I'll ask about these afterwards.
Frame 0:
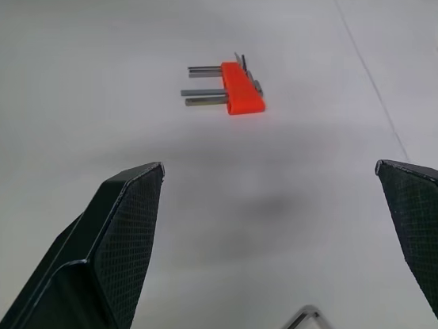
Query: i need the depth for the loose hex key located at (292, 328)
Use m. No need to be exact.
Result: ~0.18 metres
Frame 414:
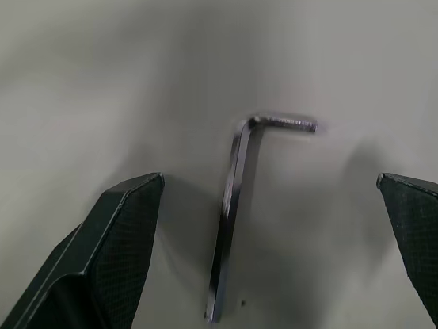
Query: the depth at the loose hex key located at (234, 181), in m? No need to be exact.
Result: ~0.10 metres
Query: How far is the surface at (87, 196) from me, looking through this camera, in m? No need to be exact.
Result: ~0.10 metres
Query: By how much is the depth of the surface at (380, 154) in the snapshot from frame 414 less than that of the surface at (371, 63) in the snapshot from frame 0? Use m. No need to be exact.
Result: 0.21 metres
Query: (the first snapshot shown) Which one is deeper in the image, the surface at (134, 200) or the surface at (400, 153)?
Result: the surface at (400, 153)
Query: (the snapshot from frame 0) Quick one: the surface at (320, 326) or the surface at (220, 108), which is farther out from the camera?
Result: the surface at (220, 108)
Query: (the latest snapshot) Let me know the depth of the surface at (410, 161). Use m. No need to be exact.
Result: ~0.11 metres
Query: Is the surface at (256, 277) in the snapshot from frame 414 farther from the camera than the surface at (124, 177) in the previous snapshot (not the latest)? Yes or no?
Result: yes
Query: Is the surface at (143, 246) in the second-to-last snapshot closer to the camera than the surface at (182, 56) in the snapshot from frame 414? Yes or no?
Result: yes
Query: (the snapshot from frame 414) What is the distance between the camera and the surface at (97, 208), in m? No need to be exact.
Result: ~0.07 metres
